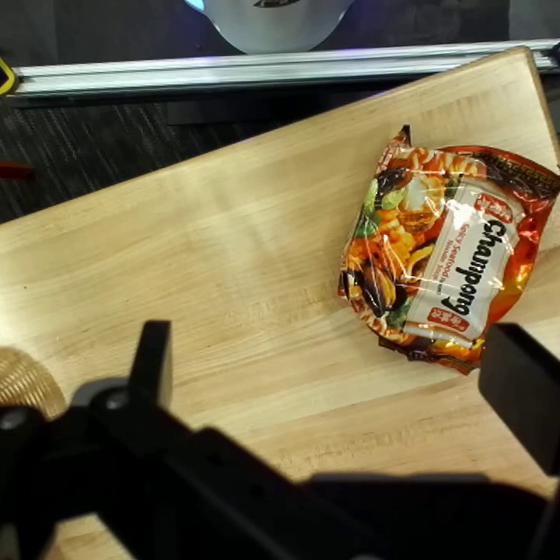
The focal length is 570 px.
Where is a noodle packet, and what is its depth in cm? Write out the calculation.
Position in the image: (457, 204)
Endpoints: (402, 353), (481, 147)
Apparent size = √((481 − 402)² + (353 − 147)²) = 221 px
True size ≈ 16.1 cm
Depth = focal length × true size / apparent size = 570 × 16.1 / 221 = 41.5 cm
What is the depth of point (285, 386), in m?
0.48
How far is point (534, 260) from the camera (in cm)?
41.5
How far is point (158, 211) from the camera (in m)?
0.48
